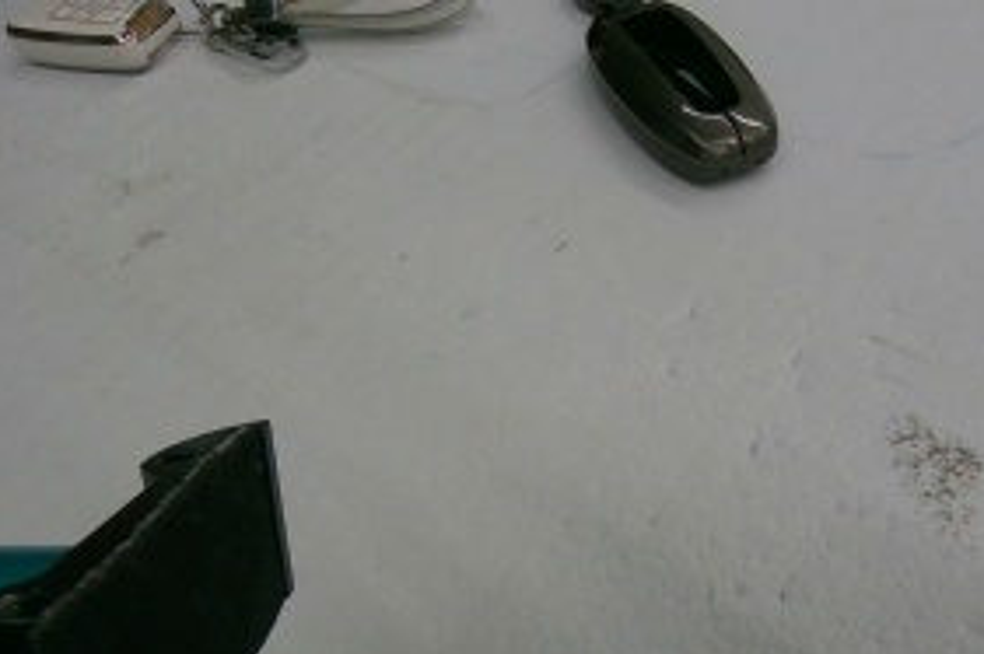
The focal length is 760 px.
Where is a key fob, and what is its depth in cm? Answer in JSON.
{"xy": [691, 99], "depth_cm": 21.4}
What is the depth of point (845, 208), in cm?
20.5
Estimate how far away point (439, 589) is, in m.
0.150
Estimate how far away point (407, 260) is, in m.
0.210
